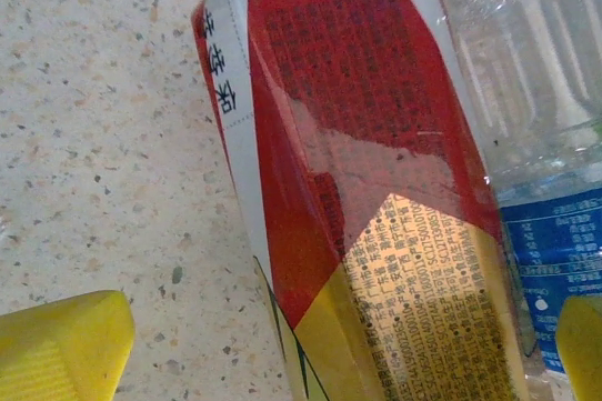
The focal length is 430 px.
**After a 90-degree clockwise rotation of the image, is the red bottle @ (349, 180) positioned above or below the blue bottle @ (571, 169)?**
above

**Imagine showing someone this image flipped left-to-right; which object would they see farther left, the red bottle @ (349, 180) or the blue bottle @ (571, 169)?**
the blue bottle

